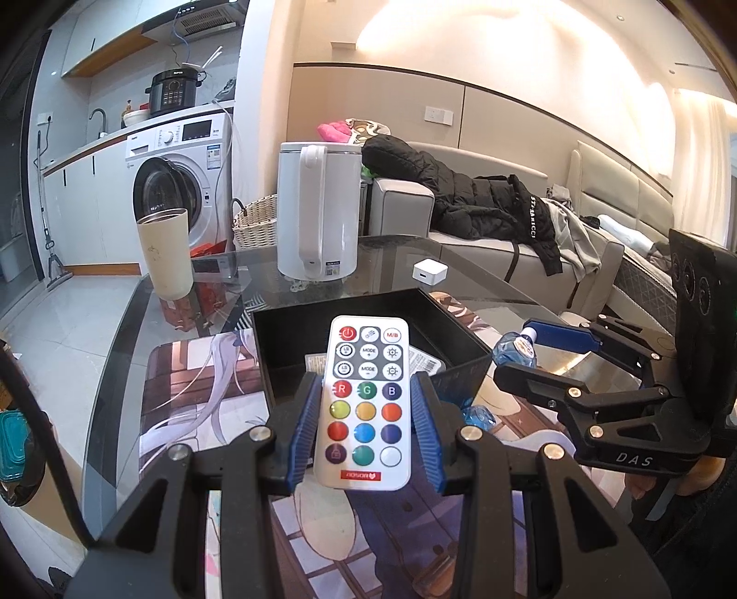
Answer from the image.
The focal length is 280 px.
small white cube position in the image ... column 429, row 272
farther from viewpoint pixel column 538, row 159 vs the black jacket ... Pixel column 538, row 159
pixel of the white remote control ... column 366, row 406
